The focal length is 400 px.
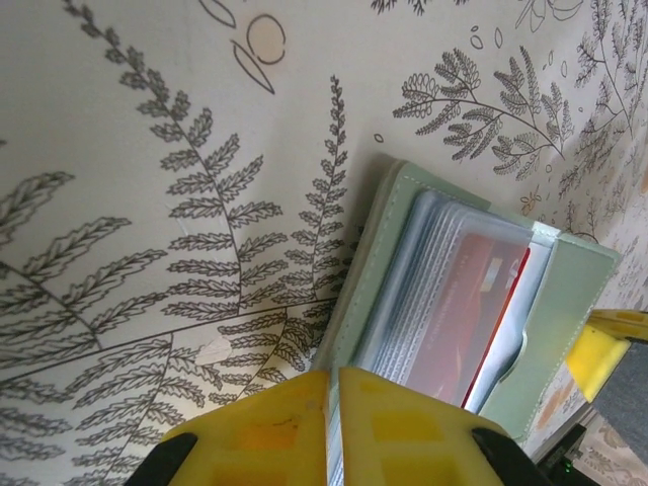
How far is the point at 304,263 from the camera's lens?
3.40 inches

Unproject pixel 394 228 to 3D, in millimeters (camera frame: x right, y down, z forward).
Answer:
(16, -4, 94)

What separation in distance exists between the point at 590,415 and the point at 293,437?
0.61 meters

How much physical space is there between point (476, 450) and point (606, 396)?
160mm

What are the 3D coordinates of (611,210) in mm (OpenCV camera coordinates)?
(173, -20, 238)

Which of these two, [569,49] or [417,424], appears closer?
[417,424]

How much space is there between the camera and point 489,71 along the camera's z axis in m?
0.11

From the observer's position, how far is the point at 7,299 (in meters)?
0.05

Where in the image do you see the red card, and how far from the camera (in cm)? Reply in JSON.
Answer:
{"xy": [481, 304], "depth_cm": 12.4}

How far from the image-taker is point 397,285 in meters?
0.10

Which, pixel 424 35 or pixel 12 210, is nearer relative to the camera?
pixel 12 210

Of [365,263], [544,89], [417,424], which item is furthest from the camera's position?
[544,89]

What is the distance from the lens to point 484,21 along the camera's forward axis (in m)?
0.10

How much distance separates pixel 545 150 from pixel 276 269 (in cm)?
12.0

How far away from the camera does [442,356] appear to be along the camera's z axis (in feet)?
0.40

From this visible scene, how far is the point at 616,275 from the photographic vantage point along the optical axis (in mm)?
318

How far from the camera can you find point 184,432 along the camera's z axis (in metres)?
0.07

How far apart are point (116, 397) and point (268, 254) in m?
0.04
